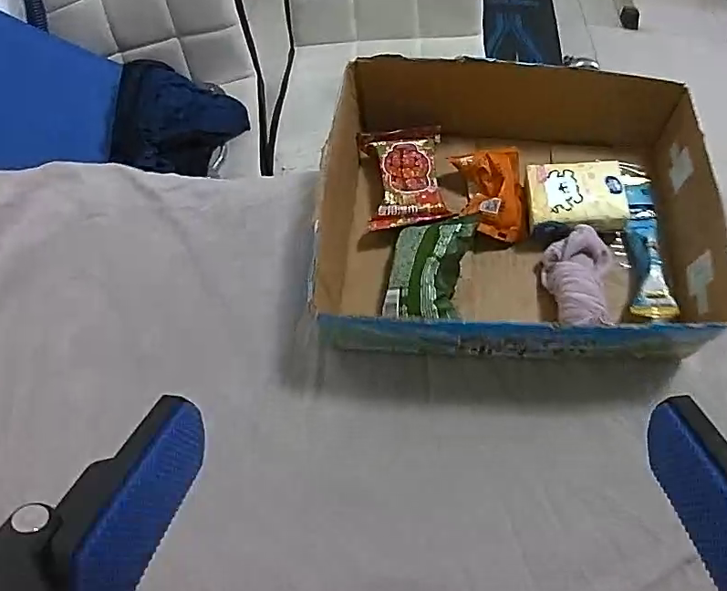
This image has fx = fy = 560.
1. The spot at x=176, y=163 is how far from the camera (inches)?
Roughly 37.8 in from the viewpoint.
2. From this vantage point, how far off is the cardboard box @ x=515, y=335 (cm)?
Estimated at 40.8 cm.
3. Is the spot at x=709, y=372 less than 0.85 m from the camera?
Yes.
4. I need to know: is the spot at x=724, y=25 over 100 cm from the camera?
Yes.
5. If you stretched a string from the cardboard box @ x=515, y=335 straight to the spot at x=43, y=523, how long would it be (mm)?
371 mm
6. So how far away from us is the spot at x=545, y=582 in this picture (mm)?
413 mm.
